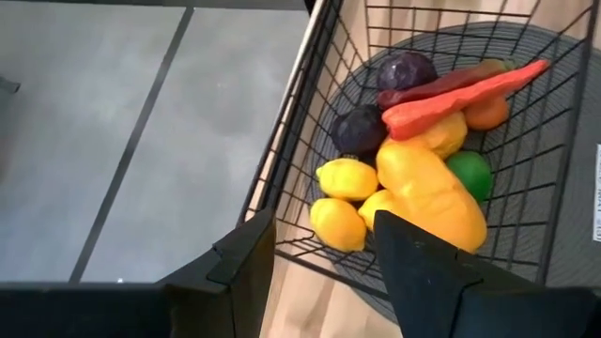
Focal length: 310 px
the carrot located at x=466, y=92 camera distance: 28.2 cm.
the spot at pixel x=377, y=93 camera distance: 38.6 cm.
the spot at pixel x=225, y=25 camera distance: 169.6 cm.
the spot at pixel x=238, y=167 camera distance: 142.4 cm.
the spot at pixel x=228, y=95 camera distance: 155.5 cm.
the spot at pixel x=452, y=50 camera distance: 37.2 cm.
